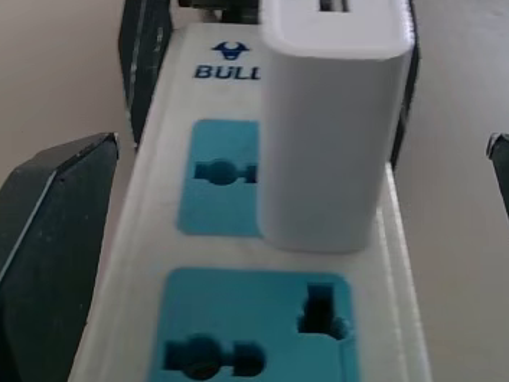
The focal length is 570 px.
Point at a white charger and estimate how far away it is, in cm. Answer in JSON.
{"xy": [333, 88], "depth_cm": 8.3}
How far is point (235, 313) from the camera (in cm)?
9.3
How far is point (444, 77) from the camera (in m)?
0.216
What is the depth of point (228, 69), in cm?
14.5
